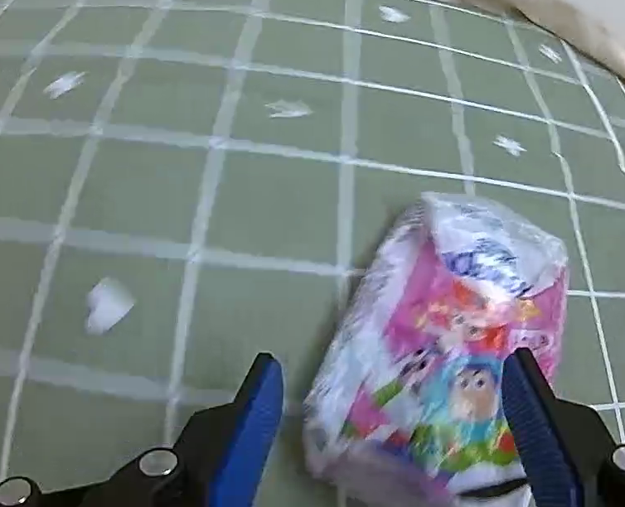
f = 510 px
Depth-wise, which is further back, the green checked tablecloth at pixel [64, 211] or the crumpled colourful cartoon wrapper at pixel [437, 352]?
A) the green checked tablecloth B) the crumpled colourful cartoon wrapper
A)
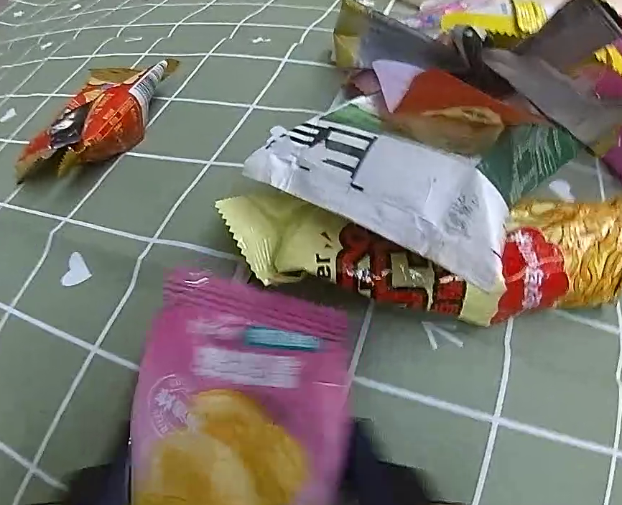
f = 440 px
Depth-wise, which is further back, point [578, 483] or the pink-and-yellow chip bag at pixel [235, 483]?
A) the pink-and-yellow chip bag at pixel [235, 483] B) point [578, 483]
B)
